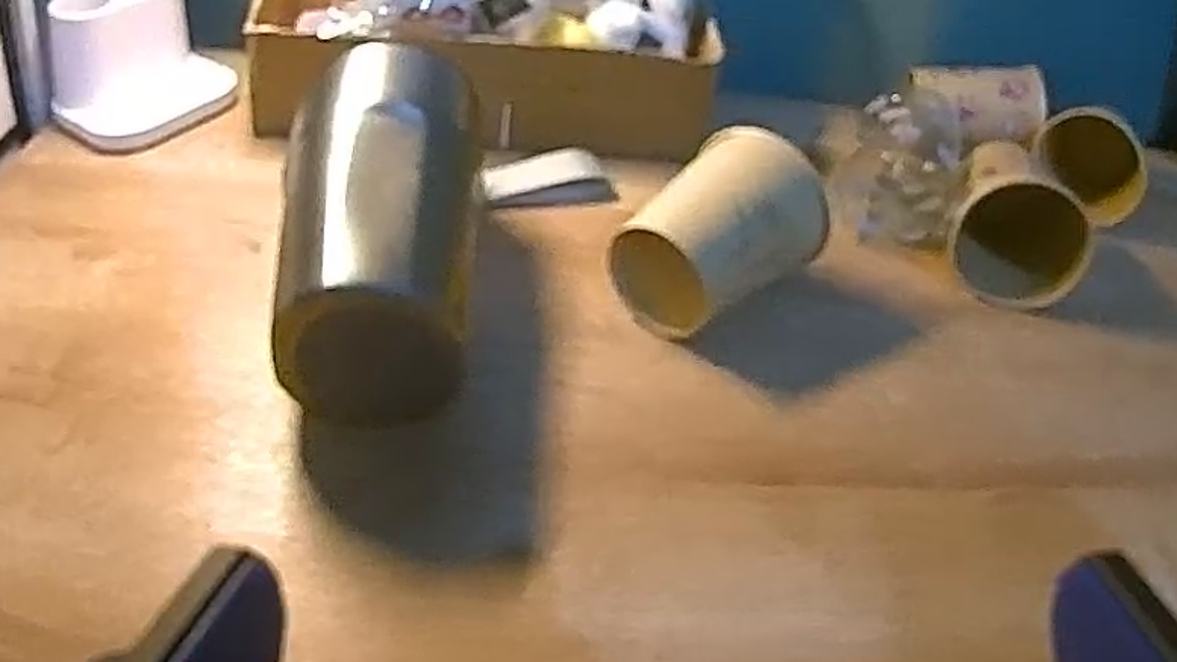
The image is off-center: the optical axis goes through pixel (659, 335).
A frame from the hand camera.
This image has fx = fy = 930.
Prompt: In the camera's frame, with x right, y down, z forward, what is the (x, y, z) position of the tall grey metal tumbler in cm?
Response: (-9.4, -2.5, 30.1)

Prompt: What is the 3D position of the beige paper cup relative to the camera, given as x, y, z in cm with axes x right, y down, z forward?
Response: (2.4, -2.0, 36.5)

